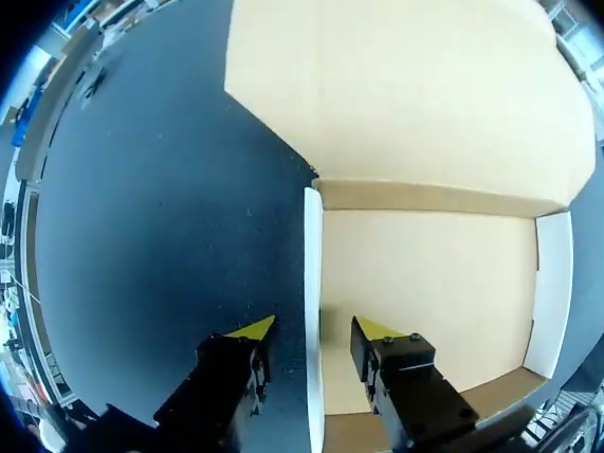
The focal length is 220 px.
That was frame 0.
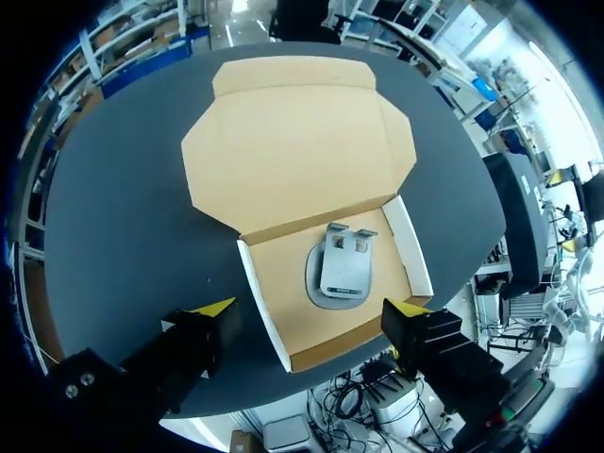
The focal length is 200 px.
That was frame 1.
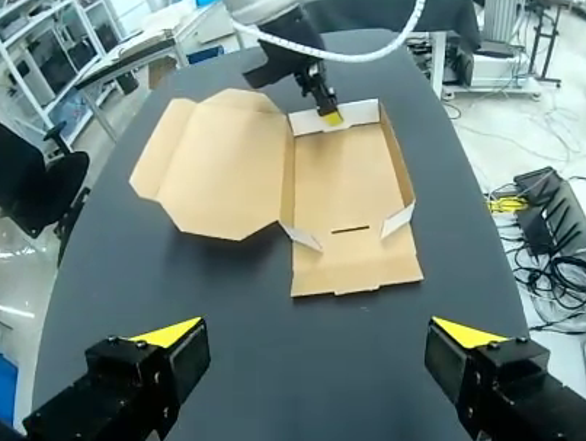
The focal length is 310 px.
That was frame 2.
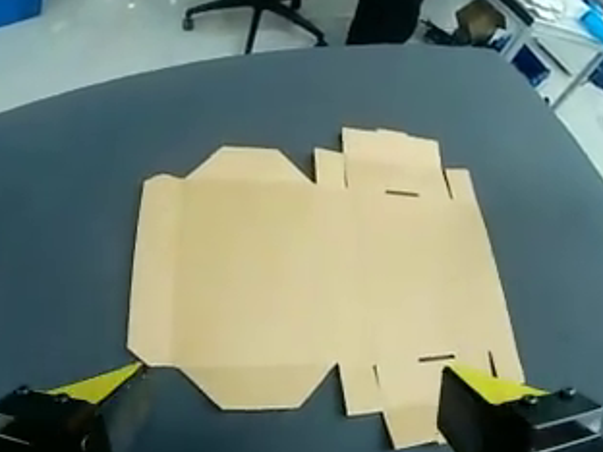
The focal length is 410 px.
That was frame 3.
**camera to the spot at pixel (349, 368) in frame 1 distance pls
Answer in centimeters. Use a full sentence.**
The depth of the spot at pixel (349, 368) in frame 1 is 21.1 centimetres.

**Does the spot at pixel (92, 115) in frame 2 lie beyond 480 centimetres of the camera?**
No.

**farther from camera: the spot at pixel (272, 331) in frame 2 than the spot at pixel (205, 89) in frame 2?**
No.

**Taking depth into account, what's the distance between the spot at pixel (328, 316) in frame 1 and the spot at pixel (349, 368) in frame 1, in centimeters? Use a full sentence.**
The distance separating the spot at pixel (328, 316) in frame 1 and the spot at pixel (349, 368) in frame 1 is roughly 8.2 centimetres.

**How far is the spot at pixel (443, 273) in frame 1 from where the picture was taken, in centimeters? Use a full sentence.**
From where the picture was taken, the spot at pixel (443, 273) in frame 1 is about 27.7 centimetres away.

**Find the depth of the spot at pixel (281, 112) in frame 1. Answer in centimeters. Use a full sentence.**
The distance between the lens and the spot at pixel (281, 112) in frame 1 is 16.9 centimetres.

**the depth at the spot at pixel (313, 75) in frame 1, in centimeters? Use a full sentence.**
Seen from the camera, the spot at pixel (313, 75) in frame 1 lies at a depth of 16.8 centimetres.

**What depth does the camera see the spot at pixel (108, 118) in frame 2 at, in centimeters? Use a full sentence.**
Seen from the camera, the spot at pixel (108, 118) in frame 2 lies at a depth of 264.8 centimetres.

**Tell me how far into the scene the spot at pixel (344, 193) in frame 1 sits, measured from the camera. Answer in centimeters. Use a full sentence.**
The spot at pixel (344, 193) in frame 1 has a depth from the camera of 21.3 centimetres.

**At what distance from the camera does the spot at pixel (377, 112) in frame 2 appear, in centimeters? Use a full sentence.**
The estimated depth of the spot at pixel (377, 112) in frame 2 from the camera is 44.2 centimetres.

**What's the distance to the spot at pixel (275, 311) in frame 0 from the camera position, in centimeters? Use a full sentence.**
The scene depth at the spot at pixel (275, 311) in frame 0 is 12.3 centimetres.

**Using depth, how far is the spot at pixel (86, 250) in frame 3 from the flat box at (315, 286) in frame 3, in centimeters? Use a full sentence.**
The 3D distance between the spot at pixel (86, 250) in frame 3 and the flat box at (315, 286) in frame 3 comes to 22.0 centimetres.

